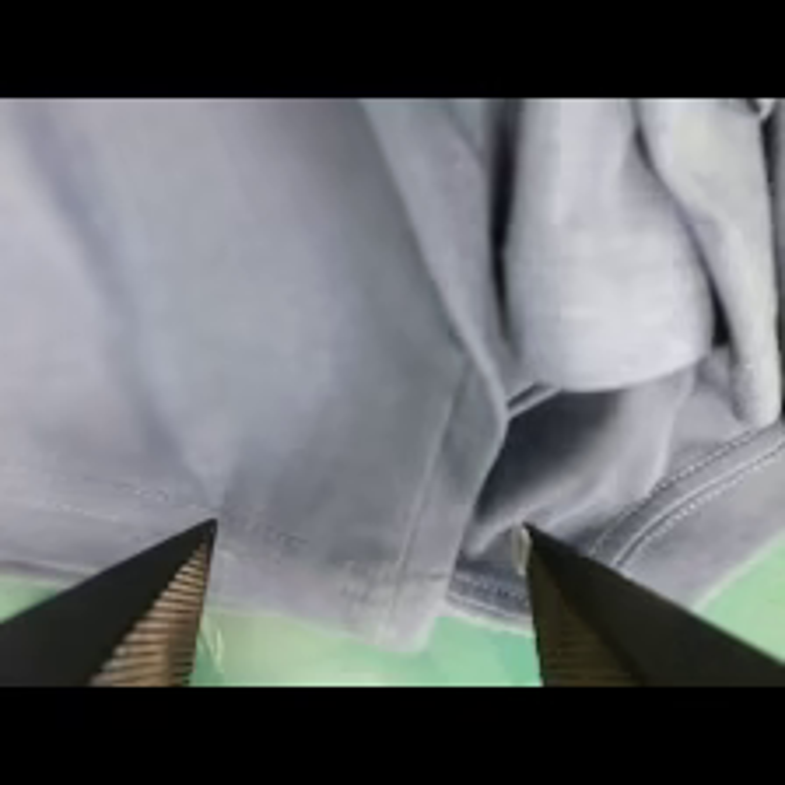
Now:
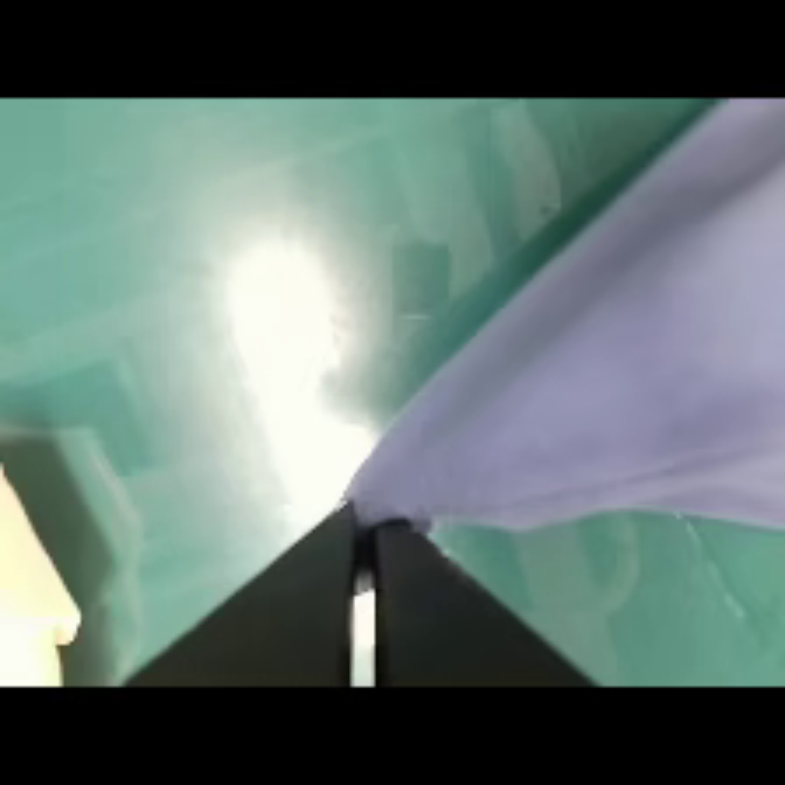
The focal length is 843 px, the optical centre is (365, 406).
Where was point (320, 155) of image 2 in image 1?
out of view
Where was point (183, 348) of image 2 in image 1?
out of view
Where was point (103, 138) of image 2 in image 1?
out of view
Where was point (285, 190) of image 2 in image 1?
out of view
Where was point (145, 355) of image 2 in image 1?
out of view
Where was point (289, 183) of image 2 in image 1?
out of view
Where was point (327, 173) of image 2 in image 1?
out of view
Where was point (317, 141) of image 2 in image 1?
out of view
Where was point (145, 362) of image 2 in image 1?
out of view
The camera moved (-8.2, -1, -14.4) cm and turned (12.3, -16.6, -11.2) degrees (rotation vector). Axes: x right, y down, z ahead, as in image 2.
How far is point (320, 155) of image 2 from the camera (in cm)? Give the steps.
Same point in image 1: out of view, so can't triangulate
Estimated depth ~ 29.9 cm
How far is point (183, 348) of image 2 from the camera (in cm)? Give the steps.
Same point in image 1: out of view, so can't triangulate
Estimated depth ~ 30.9 cm
